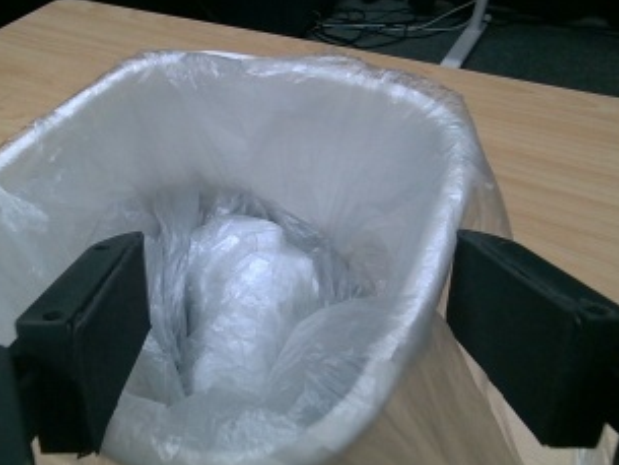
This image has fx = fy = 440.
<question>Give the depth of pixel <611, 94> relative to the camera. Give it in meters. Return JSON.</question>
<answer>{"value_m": 1.587}</answer>
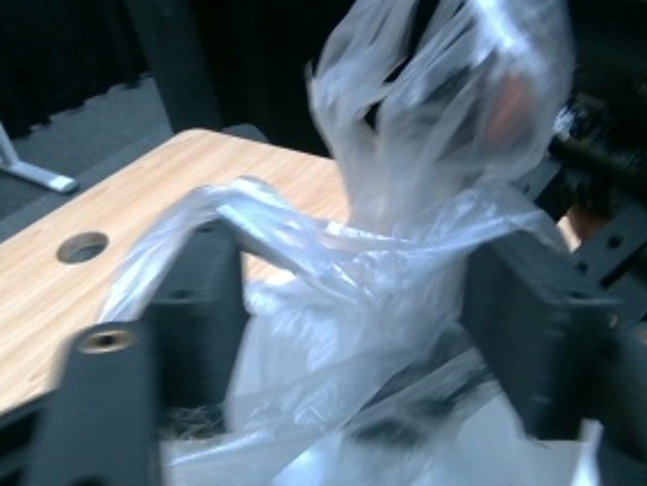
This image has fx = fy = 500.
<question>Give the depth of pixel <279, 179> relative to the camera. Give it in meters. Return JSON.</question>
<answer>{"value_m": 0.560}</answer>
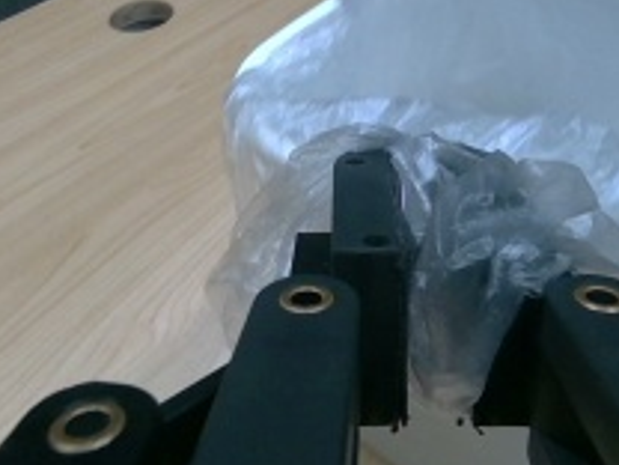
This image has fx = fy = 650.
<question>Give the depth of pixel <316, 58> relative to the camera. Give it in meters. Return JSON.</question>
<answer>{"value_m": 0.155}</answer>
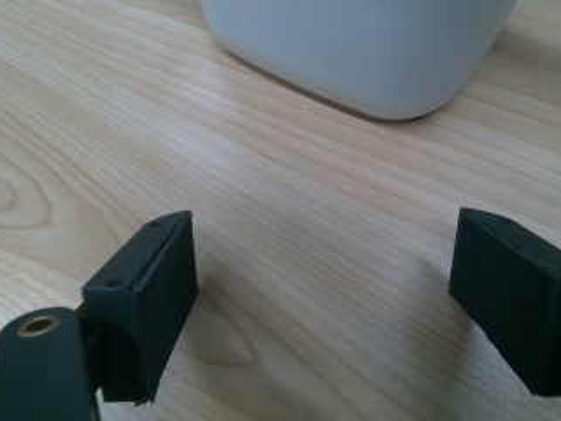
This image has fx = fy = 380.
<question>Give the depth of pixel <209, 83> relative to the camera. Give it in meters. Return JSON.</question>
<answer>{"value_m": 0.146}</answer>
